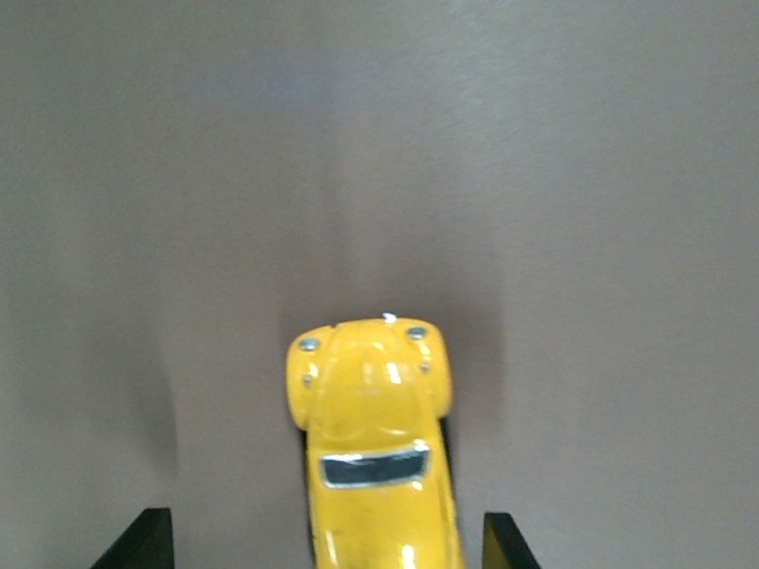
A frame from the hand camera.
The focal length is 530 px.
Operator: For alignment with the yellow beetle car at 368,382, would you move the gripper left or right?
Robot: Aligning the TCP with the yellow beetle car at 368,382 requires a shift to the right.
